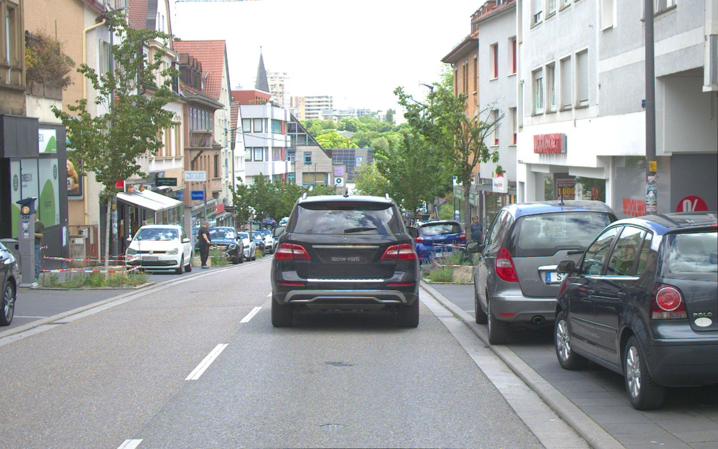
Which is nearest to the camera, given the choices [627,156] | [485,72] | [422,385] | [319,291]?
[422,385]

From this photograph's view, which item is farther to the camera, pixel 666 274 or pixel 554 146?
pixel 554 146

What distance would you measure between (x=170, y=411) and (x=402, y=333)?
22.2 feet

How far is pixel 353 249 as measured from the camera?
15615mm

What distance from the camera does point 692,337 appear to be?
9.13m

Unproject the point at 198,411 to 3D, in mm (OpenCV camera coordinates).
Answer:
(-1229, 1474, 9932)

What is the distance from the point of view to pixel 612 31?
102 feet

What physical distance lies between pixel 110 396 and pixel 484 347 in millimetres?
5331

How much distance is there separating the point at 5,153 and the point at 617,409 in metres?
22.8

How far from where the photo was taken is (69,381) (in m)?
11.9

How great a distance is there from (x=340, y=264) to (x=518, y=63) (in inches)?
1477

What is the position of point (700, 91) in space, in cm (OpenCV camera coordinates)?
(696, -258, 2590)

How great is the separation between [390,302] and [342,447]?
23.6ft

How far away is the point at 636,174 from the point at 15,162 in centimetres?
1579

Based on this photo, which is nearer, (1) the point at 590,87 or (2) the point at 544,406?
(2) the point at 544,406

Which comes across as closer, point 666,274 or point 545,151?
point 666,274

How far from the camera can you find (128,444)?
8.56 metres

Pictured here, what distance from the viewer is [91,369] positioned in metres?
12.7

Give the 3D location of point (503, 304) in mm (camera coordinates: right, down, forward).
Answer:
(1626, 930, 14210)

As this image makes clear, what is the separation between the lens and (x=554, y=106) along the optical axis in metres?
41.9

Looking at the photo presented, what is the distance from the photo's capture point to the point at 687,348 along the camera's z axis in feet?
29.9

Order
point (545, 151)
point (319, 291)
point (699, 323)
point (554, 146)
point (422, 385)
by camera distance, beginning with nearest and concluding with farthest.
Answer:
1. point (699, 323)
2. point (422, 385)
3. point (319, 291)
4. point (554, 146)
5. point (545, 151)

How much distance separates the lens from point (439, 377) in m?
12.0
